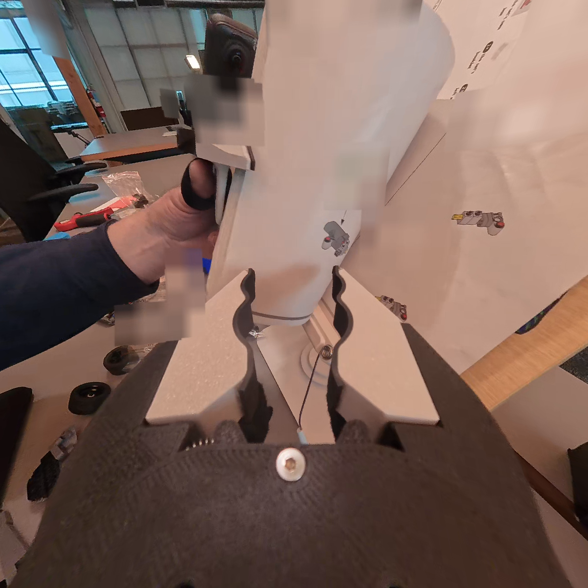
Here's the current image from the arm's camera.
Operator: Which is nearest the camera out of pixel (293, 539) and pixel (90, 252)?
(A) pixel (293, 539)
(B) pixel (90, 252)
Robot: (A) pixel (293, 539)
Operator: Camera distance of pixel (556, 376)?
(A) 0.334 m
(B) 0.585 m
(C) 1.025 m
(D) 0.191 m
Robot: (A) 0.334 m
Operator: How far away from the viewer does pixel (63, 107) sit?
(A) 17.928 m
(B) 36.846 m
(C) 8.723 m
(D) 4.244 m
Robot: (D) 4.244 m
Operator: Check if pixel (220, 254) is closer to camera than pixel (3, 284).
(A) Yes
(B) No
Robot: (A) Yes
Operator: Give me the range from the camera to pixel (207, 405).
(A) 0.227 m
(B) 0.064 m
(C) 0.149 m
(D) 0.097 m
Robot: (B) 0.064 m
